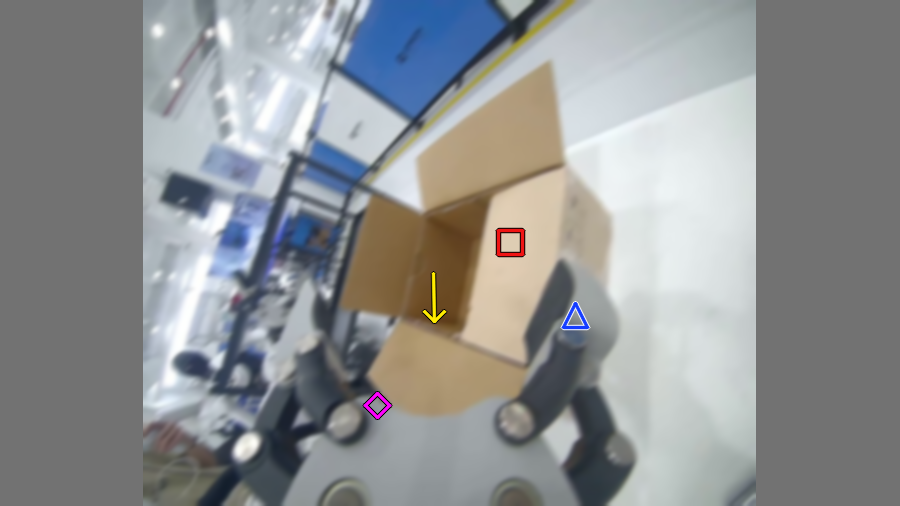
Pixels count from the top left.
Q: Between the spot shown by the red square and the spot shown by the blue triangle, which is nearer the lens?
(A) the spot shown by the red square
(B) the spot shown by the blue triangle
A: B
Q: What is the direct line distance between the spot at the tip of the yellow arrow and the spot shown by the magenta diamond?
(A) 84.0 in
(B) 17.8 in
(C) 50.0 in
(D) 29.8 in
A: B
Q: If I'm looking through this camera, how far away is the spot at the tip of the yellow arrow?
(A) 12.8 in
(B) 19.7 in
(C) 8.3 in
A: B
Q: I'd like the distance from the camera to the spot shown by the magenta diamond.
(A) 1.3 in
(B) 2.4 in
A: B
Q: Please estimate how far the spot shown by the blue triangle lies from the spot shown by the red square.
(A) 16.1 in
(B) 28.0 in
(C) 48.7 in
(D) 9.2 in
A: D
